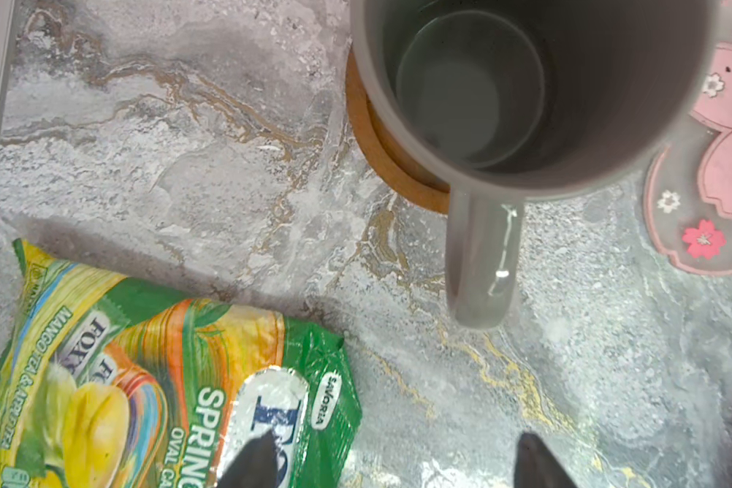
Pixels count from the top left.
1. In a top-bottom mirrored copy of this photo, which side shows the dark grey-green mug, right or left?
Right.
2. If you faced the camera, which of your ears, left or right, would be nearer to the dark grey-green mug?
Left.
